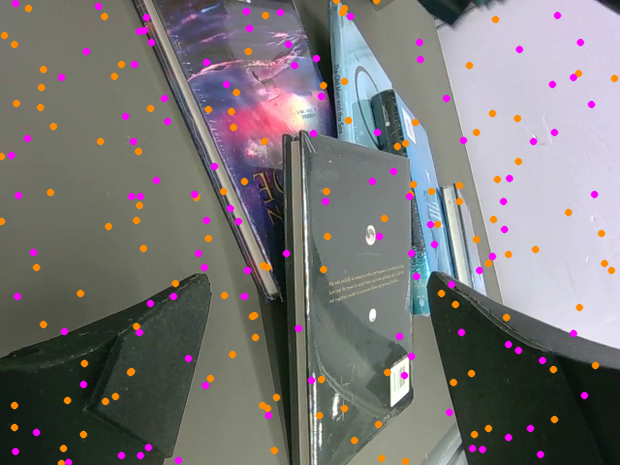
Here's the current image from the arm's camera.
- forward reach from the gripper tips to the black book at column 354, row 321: 4.0 cm
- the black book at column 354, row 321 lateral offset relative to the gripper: 2.5 cm to the right
